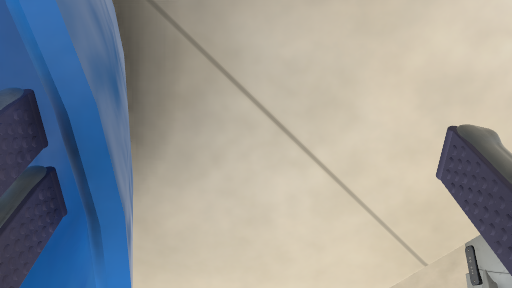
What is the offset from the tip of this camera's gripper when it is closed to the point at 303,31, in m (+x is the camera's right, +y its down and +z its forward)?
(0.035, -0.081, 0.163)

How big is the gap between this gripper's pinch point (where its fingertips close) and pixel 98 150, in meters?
0.044

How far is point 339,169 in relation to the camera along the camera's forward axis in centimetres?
34.7

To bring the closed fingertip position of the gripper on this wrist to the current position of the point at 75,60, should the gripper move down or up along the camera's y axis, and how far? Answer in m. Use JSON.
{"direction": "up", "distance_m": 0.023}

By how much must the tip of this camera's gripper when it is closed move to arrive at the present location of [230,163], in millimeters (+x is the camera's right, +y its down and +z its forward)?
(-18, 13, 216)

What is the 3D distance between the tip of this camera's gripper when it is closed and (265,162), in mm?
215

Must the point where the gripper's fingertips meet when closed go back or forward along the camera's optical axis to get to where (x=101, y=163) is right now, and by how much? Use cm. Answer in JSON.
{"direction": "back", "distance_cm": 1.9}

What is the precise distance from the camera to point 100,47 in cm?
13.8

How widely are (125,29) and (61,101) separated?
213mm

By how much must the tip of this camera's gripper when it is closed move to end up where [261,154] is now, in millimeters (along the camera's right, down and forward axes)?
(7, 6, 210)

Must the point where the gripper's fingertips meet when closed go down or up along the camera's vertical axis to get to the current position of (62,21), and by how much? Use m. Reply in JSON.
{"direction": "up", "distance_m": 0.031}

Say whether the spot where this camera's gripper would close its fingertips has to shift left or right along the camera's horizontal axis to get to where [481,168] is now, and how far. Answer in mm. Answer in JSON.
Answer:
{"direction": "right", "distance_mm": 62}

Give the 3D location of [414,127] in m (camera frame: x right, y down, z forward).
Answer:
(0.122, -0.013, 0.327)

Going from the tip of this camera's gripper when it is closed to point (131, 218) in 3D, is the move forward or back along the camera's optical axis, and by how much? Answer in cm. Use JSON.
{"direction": "forward", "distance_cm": 3.1}

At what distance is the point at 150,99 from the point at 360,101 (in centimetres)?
15.9

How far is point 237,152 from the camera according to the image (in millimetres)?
343

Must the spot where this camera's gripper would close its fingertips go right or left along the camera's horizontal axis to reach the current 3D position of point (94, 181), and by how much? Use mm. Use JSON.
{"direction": "left", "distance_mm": 41}

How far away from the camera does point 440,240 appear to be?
1.242 feet

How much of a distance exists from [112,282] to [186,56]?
204 mm

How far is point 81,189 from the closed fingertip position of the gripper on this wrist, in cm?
4.9
